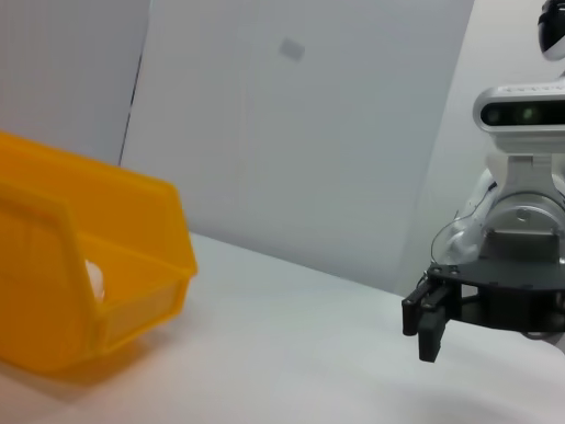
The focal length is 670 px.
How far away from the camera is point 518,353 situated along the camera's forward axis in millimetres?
723

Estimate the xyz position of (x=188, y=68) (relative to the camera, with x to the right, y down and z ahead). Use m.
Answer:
(-0.125, -0.191, 0.877)

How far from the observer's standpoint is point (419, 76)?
830mm

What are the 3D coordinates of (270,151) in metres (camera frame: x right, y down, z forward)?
(-0.016, -0.080, 0.875)

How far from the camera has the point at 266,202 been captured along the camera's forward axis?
2.908 ft

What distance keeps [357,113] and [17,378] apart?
1.814ft

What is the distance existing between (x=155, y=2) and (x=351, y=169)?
1.109 feet

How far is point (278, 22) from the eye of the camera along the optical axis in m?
0.848

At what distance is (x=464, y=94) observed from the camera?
2418 mm

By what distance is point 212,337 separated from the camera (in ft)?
1.826

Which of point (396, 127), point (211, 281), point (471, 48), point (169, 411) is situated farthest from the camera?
point (471, 48)

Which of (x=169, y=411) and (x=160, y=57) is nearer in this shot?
(x=169, y=411)

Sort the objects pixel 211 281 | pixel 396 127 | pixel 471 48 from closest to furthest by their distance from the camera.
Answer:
pixel 211 281, pixel 396 127, pixel 471 48

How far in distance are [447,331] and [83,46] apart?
0.510 metres

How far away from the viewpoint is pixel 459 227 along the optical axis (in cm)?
201.8

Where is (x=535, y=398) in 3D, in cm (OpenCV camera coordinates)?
(22.6, 16.6, 61.4)

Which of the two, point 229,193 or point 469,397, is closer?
point 469,397

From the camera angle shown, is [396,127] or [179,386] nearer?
[179,386]

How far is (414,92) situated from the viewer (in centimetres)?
83.4

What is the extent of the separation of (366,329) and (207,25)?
1.462 ft

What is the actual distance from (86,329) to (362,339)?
12.39 inches

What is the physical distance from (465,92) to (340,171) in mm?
1699

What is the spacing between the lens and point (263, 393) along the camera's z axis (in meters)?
0.484
